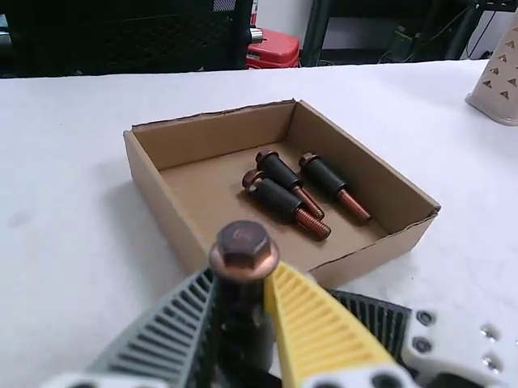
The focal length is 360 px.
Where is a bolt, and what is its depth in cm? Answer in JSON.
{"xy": [313, 167], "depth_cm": 29.0}
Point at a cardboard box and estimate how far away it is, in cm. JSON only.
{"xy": [189, 162], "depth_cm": 29.2}
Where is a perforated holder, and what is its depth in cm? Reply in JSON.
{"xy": [494, 96], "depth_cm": 43.6}
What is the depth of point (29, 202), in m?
0.244
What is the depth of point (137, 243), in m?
0.231
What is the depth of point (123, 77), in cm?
39.2
